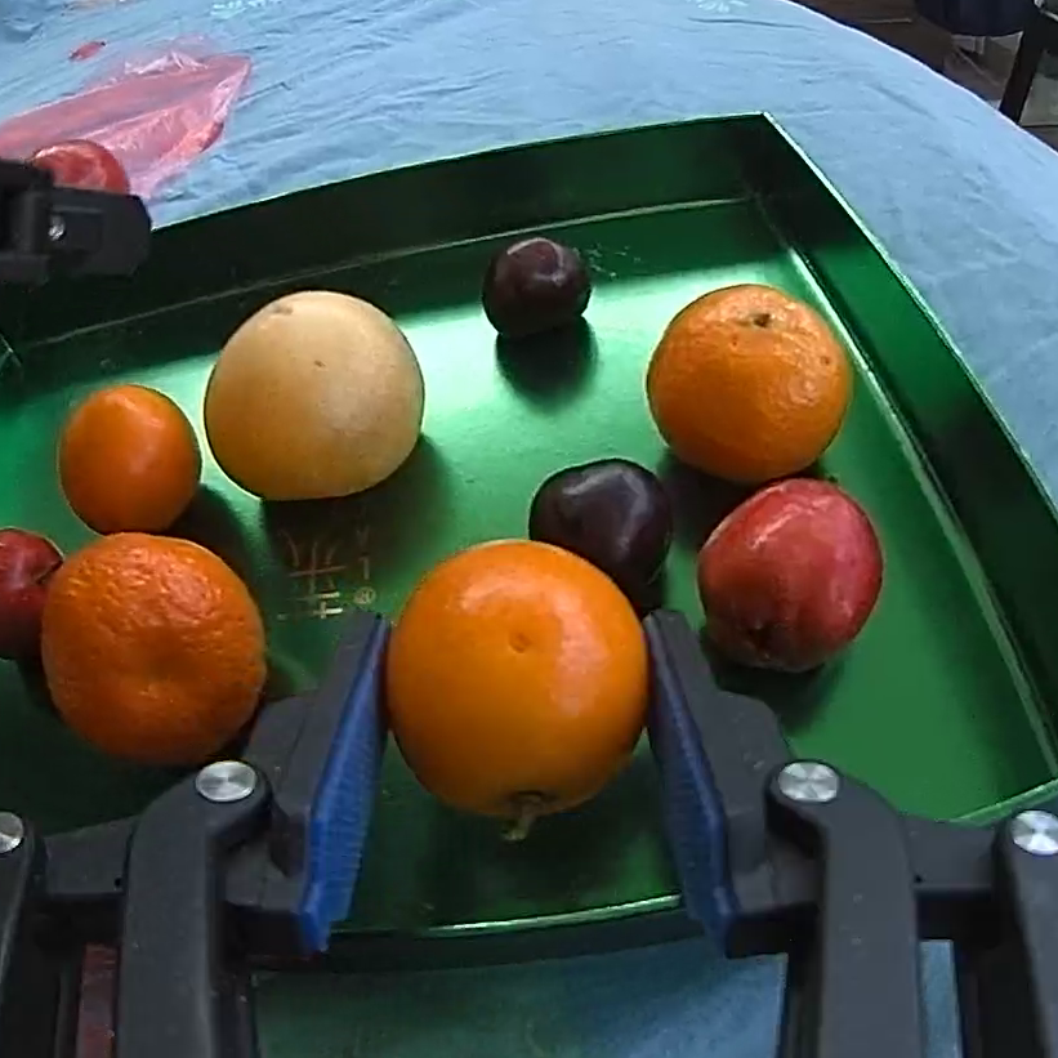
### If someone pokes the left side of the apple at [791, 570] from the camera's perspective, does it slide farther or closer with respect to the pale round fruit at [312, 406]?
farther

### If the wrist camera were aimed at the apple, which way should it pan to aim at the orange at [153, 639], left or right?
left

### With image rows numbered from the top starting at zero, is the row number of the pale round fruit at [312, 406] smaller than that of the orange at [153, 639]?
yes

### If the picture were gradually cropped from its left side, which of the orange at [153, 639] or the pale round fruit at [312, 406] would survive longer?
the pale round fruit

